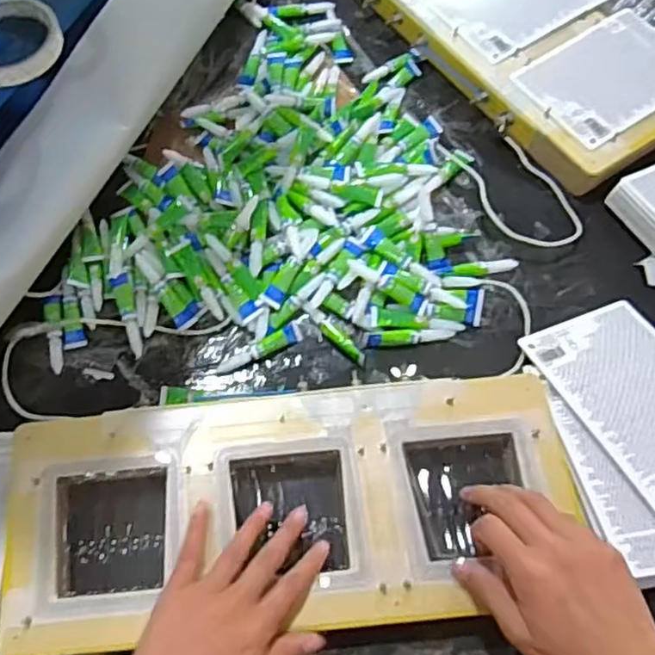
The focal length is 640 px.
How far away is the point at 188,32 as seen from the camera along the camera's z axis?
0.628 m

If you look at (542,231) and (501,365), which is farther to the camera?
(542,231)

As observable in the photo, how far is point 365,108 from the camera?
26.04 inches

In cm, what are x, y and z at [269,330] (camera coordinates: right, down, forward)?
(-5.4, 0.2, 57.6)

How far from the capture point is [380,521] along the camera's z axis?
49.8 cm

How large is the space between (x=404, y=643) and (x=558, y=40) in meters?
0.592

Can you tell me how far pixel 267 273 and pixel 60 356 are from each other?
0.201m

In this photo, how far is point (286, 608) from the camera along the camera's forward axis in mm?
447

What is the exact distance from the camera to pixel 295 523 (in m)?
0.492

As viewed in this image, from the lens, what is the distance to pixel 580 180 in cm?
65.3

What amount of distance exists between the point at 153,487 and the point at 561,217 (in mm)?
456

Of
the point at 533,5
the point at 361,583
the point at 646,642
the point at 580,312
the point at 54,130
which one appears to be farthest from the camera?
the point at 533,5

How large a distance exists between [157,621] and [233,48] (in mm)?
585

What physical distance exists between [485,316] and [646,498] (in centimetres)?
18.7

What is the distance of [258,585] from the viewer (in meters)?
0.451

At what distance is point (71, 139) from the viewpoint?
55.0 cm

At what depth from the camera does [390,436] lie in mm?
521

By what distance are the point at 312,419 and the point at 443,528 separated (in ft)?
0.407

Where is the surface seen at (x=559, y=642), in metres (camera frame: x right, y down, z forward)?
(0.134, 0.186, 0.415)

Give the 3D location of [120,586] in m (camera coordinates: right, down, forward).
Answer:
(-0.153, 0.189, 0.470)

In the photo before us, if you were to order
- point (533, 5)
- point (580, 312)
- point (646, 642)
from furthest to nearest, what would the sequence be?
point (533, 5), point (580, 312), point (646, 642)

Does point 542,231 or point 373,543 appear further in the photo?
point 542,231
